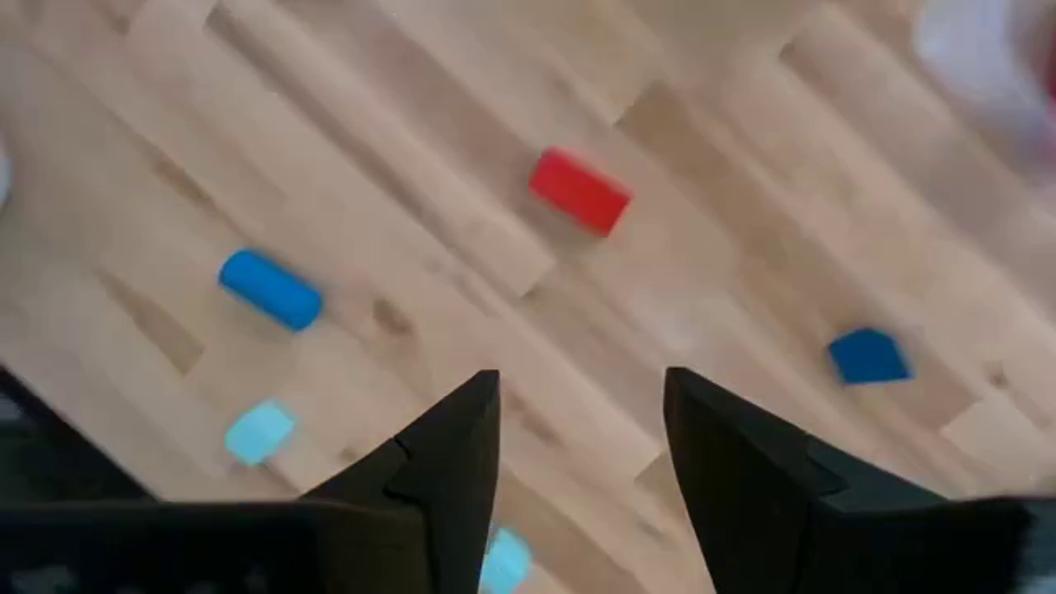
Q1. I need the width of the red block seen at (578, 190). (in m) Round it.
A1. Somewhere near 0.03 m.

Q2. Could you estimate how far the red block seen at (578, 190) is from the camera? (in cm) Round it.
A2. Looks like 34 cm.

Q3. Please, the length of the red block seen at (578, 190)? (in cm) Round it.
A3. About 6 cm, I think.

